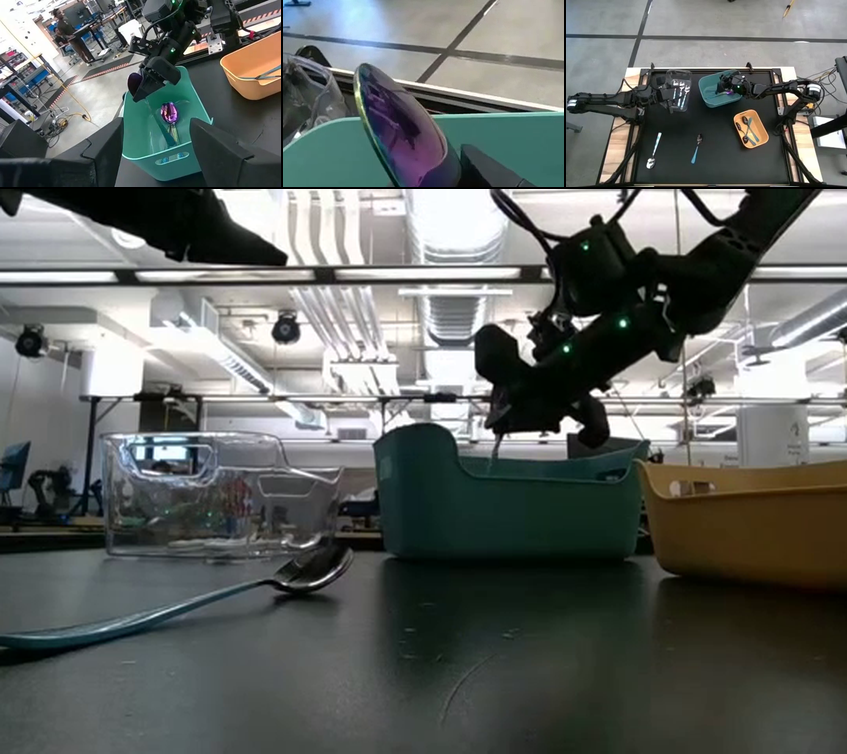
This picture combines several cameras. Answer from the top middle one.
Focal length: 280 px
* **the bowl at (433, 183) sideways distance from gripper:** Left by 0.009 m.
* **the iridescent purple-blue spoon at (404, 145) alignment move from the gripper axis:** Left by 0.016 m / up by 0.022 m.
